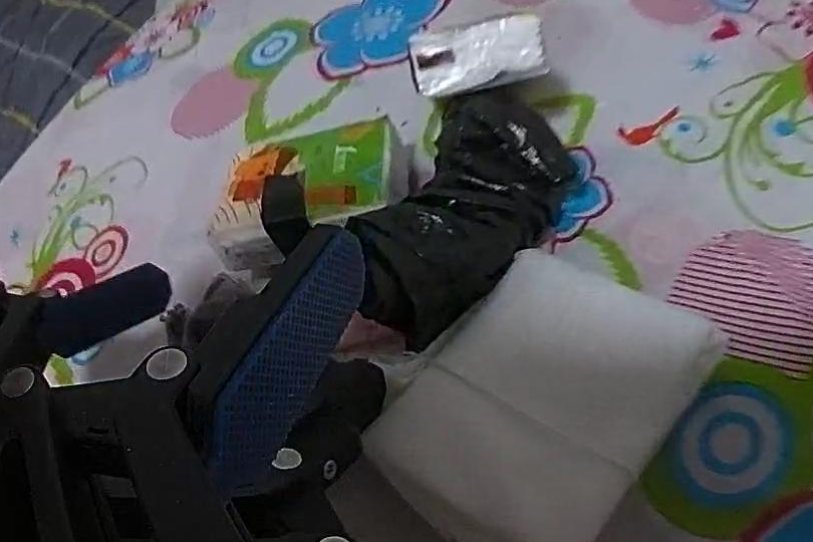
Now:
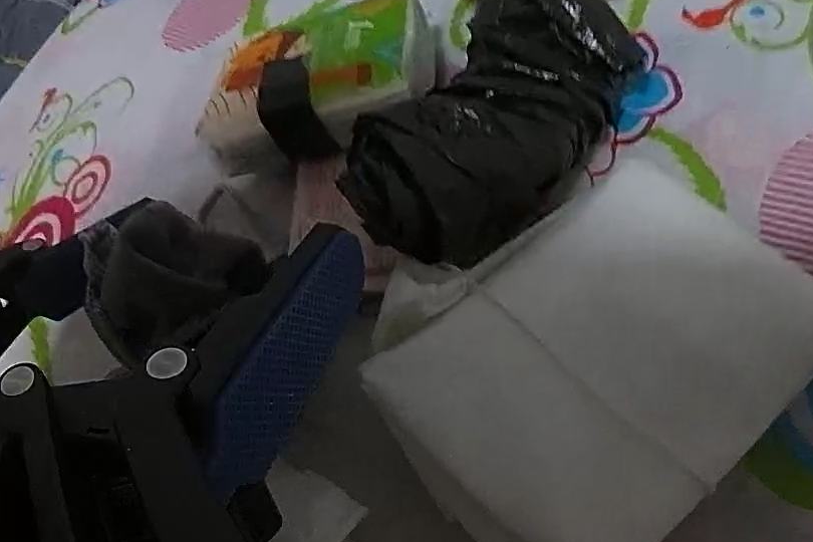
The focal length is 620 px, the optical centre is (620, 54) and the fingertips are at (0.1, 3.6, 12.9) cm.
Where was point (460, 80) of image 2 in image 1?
[428, 191]
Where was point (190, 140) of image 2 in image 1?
[200, 227]
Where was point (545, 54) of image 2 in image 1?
[497, 169]
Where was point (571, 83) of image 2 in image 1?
[517, 193]
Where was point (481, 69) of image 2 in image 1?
[445, 182]
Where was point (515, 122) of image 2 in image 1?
[471, 226]
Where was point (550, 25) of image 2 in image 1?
[501, 145]
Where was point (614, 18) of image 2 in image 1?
[555, 139]
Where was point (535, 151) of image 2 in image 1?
[487, 248]
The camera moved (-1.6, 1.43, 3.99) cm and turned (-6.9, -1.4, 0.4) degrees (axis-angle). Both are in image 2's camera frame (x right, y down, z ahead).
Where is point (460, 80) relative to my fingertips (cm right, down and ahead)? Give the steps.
Match in image 1: (428, 191)
Lens distortion: too large to triangulate
Depth ≈ 15.4 cm
Right of the camera = (x − centre x) × depth ÷ focal length = (460 − 620) × 15.4 ÷ 620 = -4.0 cm
Down from the camera = (y − centre y) × depth ÷ focal length = (80 − 54) × 15.4 ÷ 620 = 0.6 cm
From the fingertips = (right, down, depth) − fingertips = (-4.0, 0.6, 15.4) − (0.1, 3.6, 12.9) = (-4.1, -3.0, 2.5) cm
If I closed now, would that point be between the fingertips? no
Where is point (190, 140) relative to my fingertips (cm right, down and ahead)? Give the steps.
Match in image 1: (200, 227)
Lens distortion: too large to triangulate
Depth ≈ 19.1 cm
Right of the camera ≈ -16.2 cm
Down from the camera ≈ 3.2 cm
From the fingertips = (right, down, depth) − fingertips = (-16.2, 3.2, 19.1) − (0.1, 3.6, 12.9) = (-16.3, -0.4, 6.2) cm
If I closed now, would that point be between the fingertips? no
